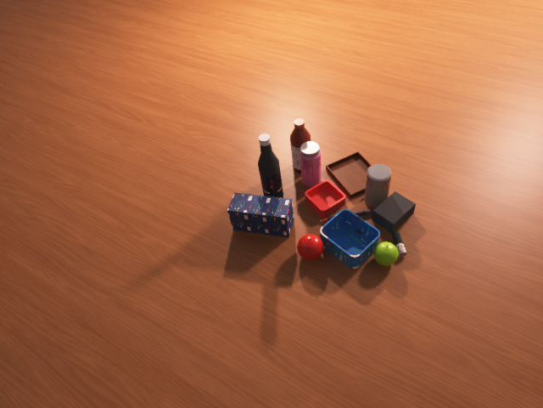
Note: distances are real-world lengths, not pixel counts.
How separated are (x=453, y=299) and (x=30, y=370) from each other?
1.020 m

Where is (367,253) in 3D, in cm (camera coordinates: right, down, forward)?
(25.0, 12.9, 105.8)

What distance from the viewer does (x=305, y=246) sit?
105.1 centimetres

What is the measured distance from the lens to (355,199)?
3.973ft

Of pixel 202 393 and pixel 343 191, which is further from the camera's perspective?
pixel 343 191

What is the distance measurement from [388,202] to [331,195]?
0.174 m

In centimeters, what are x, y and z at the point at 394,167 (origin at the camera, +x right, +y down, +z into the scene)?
(38.7, -11.3, 127.4)

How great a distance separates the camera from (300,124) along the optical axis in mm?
1178

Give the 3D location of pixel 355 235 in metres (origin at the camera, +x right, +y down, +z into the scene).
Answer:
(0.233, 0.085, 1.125)

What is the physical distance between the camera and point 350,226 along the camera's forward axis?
1.146 meters

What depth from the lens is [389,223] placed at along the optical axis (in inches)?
43.22

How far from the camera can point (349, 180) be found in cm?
125.7

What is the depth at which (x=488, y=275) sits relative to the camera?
100.5cm

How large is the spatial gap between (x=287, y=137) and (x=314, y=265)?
0.524 meters

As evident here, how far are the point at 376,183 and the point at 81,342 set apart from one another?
0.847 metres

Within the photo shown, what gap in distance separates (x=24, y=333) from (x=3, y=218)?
1.458ft

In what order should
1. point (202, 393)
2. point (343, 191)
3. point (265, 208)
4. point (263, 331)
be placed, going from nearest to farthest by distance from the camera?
point (202, 393) < point (263, 331) < point (265, 208) < point (343, 191)

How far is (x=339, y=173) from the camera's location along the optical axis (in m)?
1.280

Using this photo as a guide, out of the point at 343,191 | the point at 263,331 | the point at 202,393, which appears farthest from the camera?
the point at 343,191

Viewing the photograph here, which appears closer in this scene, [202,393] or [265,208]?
[202,393]

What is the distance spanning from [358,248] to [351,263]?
0.216 feet

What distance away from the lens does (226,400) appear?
0.891 metres
